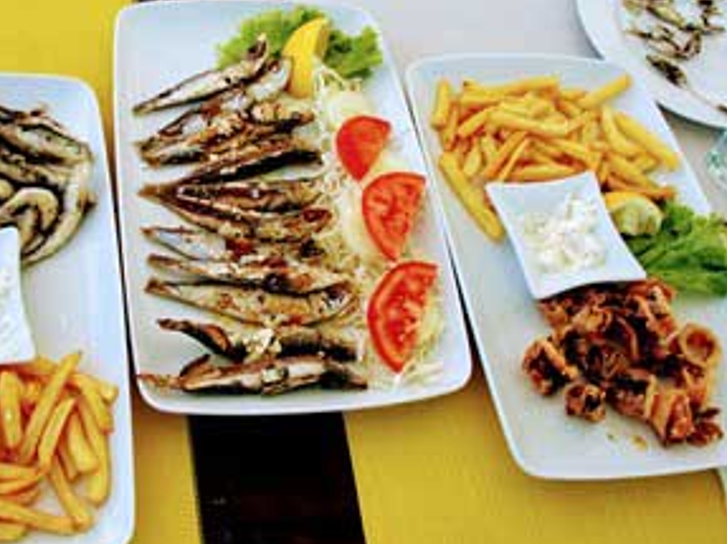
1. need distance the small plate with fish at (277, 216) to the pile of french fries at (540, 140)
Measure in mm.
Around 207 millimeters.
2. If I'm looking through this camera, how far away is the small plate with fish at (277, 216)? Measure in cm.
Around 94.9 centimeters.
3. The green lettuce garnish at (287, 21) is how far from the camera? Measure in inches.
Around 41.6 inches.
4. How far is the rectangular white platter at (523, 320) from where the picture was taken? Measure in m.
Around 0.925 meters.
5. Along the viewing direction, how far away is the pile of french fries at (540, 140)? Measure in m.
Around 1.013 meters.
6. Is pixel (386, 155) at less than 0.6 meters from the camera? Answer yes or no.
No.
